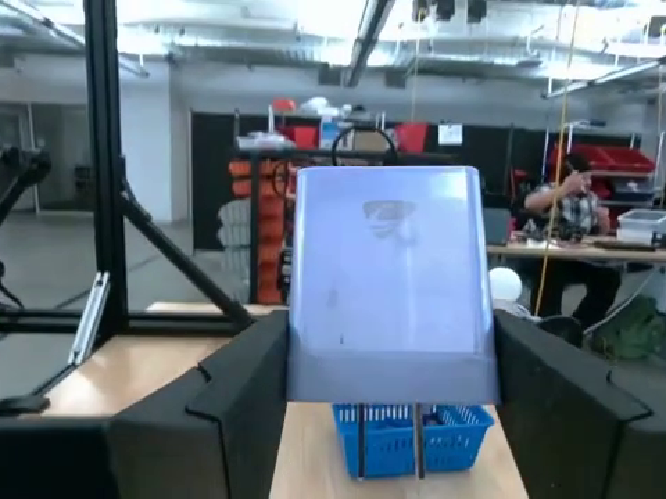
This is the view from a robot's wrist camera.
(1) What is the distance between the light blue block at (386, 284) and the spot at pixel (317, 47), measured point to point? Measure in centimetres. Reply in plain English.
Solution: From the light blue block at (386, 284) to the spot at pixel (317, 47) it is 518.9 centimetres.
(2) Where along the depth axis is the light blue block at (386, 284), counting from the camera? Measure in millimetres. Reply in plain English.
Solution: The light blue block at (386, 284) is at a depth of 91 millimetres.
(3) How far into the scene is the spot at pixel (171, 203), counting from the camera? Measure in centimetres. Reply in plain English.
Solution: The distance from the camera to the spot at pixel (171, 203) is 526.7 centimetres.
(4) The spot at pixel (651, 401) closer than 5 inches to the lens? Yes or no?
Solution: yes
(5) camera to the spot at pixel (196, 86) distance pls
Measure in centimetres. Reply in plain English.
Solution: The depth of the spot at pixel (196, 86) is 511.3 centimetres.
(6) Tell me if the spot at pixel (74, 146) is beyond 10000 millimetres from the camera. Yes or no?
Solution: no
